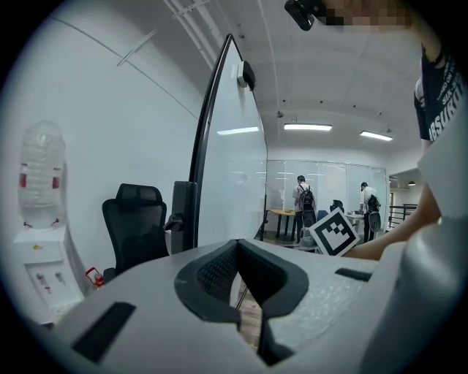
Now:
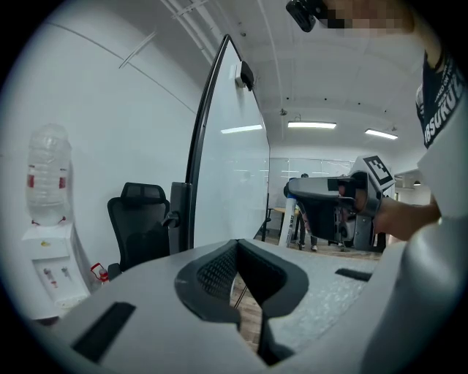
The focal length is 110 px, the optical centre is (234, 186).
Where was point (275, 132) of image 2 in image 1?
[271, 134]
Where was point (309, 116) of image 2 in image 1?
[305, 118]
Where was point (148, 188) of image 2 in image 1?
[144, 189]
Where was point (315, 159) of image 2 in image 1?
[311, 161]
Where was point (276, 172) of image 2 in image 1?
[273, 174]
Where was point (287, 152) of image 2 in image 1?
[283, 154]
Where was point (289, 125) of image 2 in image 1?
[285, 127]
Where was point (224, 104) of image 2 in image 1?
[227, 102]
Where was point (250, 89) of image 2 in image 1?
[251, 89]
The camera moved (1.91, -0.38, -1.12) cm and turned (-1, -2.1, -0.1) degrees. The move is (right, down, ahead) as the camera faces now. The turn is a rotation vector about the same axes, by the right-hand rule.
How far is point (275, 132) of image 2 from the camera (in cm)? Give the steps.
Same point in image 1: (271, 134)
Lens distortion: too large to triangulate
Estimated depth ≈ 349.7 cm
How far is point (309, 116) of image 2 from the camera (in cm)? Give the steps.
Same point in image 1: (305, 118)
Lens distortion: too large to triangulate
Estimated depth ≈ 265.0 cm
